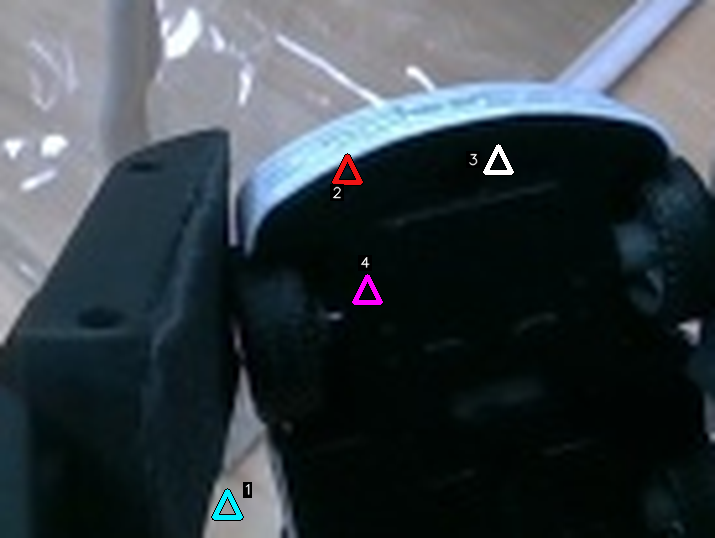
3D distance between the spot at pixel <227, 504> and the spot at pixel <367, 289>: 142 millimeters
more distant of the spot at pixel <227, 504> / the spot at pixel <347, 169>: the spot at pixel <227, 504>
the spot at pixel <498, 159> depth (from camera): 93 millimeters
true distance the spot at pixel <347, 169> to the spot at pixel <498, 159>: 13 millimeters
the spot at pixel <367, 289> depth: 94 millimeters
